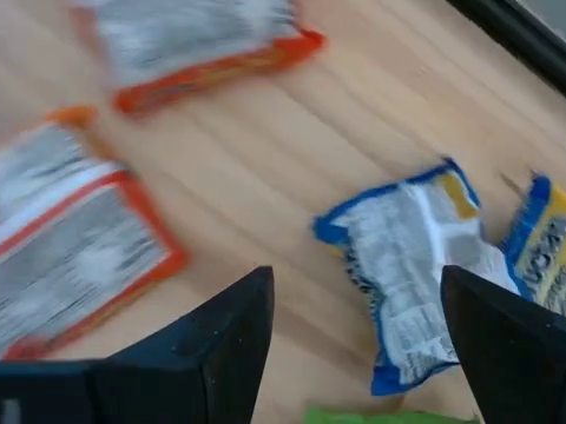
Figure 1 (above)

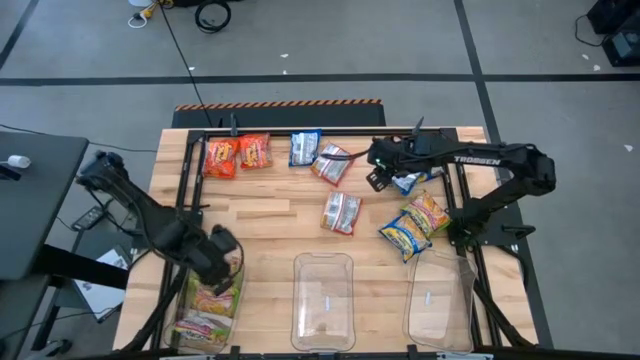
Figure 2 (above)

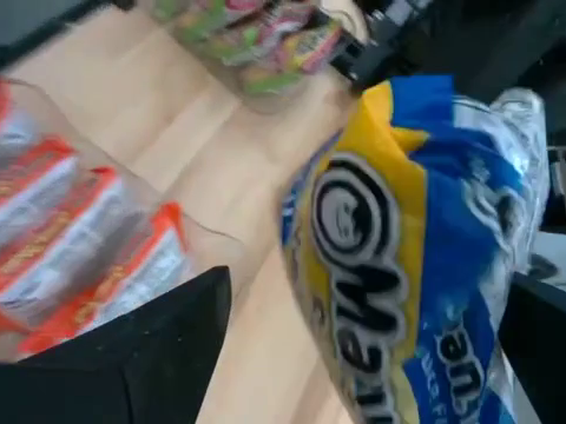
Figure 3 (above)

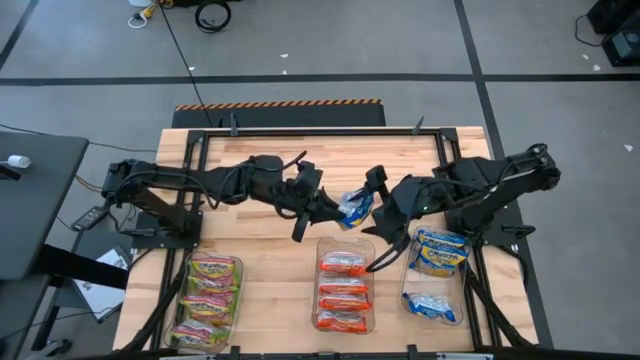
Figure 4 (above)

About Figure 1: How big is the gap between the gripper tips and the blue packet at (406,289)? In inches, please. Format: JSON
{"result_in": 4.9}

